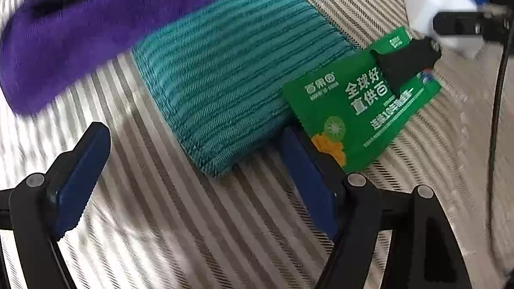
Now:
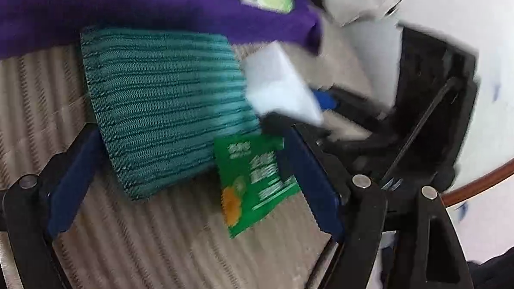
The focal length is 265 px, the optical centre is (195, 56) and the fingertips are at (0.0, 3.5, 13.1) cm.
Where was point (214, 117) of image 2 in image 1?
[280, 62]
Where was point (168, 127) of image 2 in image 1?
[227, 93]
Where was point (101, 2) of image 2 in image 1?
[126, 1]
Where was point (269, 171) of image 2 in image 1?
[379, 92]
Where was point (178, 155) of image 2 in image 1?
[245, 116]
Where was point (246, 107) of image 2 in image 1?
[320, 36]
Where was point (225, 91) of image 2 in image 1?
[287, 31]
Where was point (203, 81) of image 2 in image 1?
[257, 32]
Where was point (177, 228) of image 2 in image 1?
[279, 188]
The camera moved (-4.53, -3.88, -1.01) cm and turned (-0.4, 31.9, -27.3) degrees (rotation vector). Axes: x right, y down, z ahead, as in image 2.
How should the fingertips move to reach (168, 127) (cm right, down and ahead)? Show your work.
In image 1: (227, 93)
Lens distortion: small
Without the rotation = (227, 93) rotated by (0.4, -31.9, 27.3) degrees = (54, 69)
Disparity in x = 54 - 168 = -114 px
Pixels from centre = 54 - 195 = -141 px
Depth = (focal length * move right - pixels from centre * move ahead) / disparity = (265 * (-4.53) - (-141) * (-1.01)) / (-114) = (-1200.45 - 142.41) / (-114) = -1342.86 / (-114) = 11.8 cm
Right of the camera = (x - centre x) * depth / focal length = (168 - 195) * 11.8 / 265 = -1.2 cm
Down from the camera = (y - centre y) * depth / focal length = (127 - 56) * 11.8 / 265 = 3.2 cm
From the fingertips = (right, down, depth) - fingertips = (-1.2, 3.2, 11.8) - (0.0, 3.5, 13.1) = (-1.2, -0.3, -1.3) cm
Between the fingers? yes
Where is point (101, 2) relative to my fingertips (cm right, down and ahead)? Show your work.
In image 1: (126, 1)
Lens distortion: small
Without the rotation = (126, 1) rotated by (0.4, -31.9, 27.3) degrees = (-22, -97)
Disparity in x = -22 - 101 = -123 px
Pixels from centre = -22 - 195 = -217 px
Depth = (focal length * move right - pixels from centre * move ahead) / disparity = (265 * (-4.53) - (-217) * (-1.01)) / (-123) = (-1200.45 - 219.17) / (-123) = -1419.62 / (-123) = 11.5 cm
Right of the camera ~ -4.3 cm
Down from the camera ~ -2.5 cm
From the fingertips = (right, down, depth) - fingertips = (-4.3, -2.5, 11.5) - (0.0, 3.5, 13.1) = (-4.3, -6.0, -1.6) cm
Between the fingers? no
